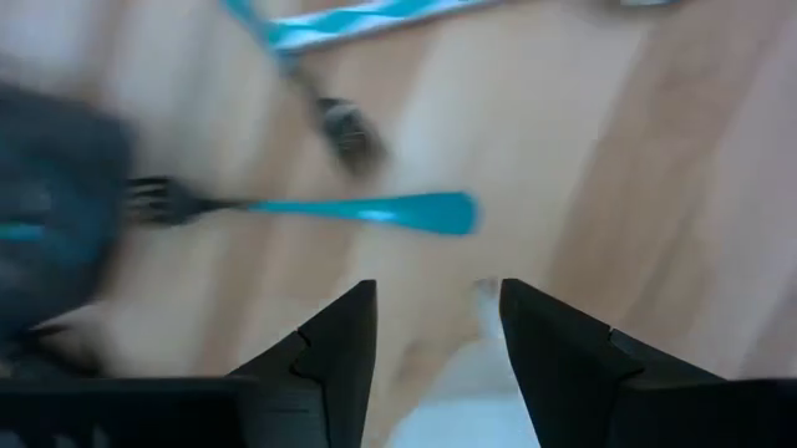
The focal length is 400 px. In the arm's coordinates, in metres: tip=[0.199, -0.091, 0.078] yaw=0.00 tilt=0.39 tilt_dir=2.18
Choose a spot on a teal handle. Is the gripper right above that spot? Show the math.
Teal handle: pixel (441, 213)
Going straight down, the gripper lands at: (467, 262)
Offset right in the picture ≈ -0.013 m
Offset up in the picture ≈ 0.024 m
Picture right, in the arm's axes = (cos(yaw), sin(yaw)) = (cos(0.00), sin(0.00)) = (1.000, 0.000)
Picture up, in the arm's axes = (-sin(yaw), cos(yaw)) = (0.000, 1.000)
Move = offset right × picture right + offset up × picture up = -0.013 × (1.000, 0.000) + 0.024 × (0.000, 1.000) = (-0.013, 0.024) m
New position = tip + move = (0.199, -0.091) + (-0.013, 0.024) = (0.186, -0.067) m
Distance to move = √((-0.013)² + 0.024²) = 0.027 m
Lined up (within 0.02 m)? 0.027 ≥ 0.02, so no
